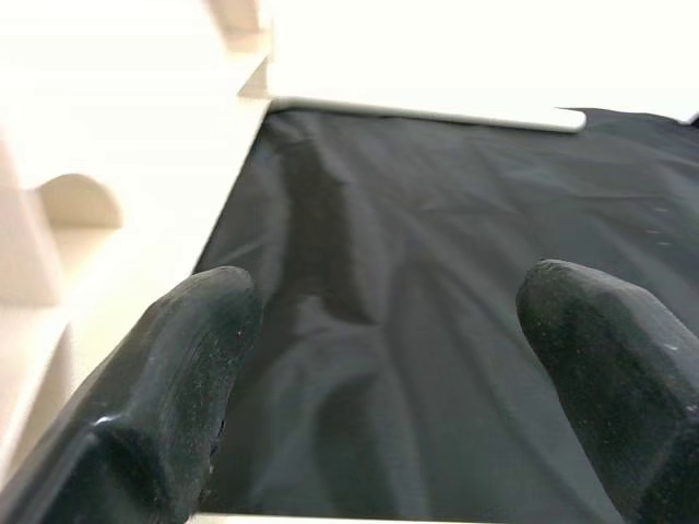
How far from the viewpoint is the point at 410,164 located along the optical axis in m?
0.398

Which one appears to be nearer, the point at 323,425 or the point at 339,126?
the point at 323,425

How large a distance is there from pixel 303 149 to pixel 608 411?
1.155 feet

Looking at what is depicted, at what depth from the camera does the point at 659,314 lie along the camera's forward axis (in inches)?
2.63

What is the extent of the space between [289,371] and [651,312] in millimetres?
173

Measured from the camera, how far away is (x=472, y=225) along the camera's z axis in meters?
0.331

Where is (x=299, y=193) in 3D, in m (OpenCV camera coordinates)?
(-0.039, -0.053, 0.339)

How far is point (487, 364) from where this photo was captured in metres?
0.230

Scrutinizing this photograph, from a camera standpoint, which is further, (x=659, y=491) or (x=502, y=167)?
(x=502, y=167)

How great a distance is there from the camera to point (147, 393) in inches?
2.31

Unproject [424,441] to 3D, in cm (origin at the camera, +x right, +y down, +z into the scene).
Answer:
(3.2, 7.8, 19.4)

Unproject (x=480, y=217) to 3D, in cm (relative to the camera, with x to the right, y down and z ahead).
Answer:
(9.8, -3.5, 34.0)

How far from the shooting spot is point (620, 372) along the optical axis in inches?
2.62

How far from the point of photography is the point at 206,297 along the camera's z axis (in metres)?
0.077

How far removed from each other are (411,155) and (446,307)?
0.196 meters

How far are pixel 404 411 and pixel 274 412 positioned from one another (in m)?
0.059

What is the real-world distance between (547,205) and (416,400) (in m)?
0.230

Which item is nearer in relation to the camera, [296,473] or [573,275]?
[573,275]

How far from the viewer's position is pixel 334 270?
0.278m

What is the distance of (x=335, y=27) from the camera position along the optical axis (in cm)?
51.6

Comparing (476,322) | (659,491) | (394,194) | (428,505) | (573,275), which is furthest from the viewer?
(394,194)

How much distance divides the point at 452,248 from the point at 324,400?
0.148 metres

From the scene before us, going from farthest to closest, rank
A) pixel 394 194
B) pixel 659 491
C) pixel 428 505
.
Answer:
pixel 394 194, pixel 428 505, pixel 659 491
